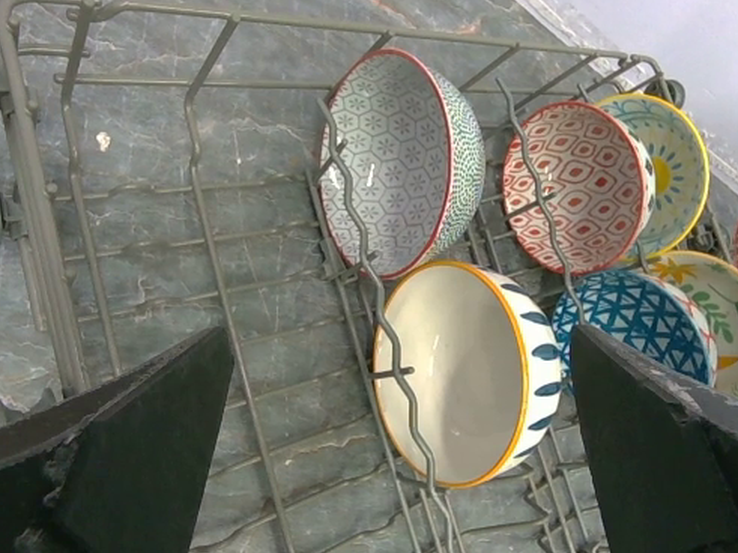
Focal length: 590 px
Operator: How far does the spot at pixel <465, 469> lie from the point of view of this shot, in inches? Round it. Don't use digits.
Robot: eleven inches
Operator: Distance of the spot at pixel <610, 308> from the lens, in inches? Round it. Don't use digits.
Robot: fifteen inches
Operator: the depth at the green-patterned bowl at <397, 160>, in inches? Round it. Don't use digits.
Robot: thirteen inches
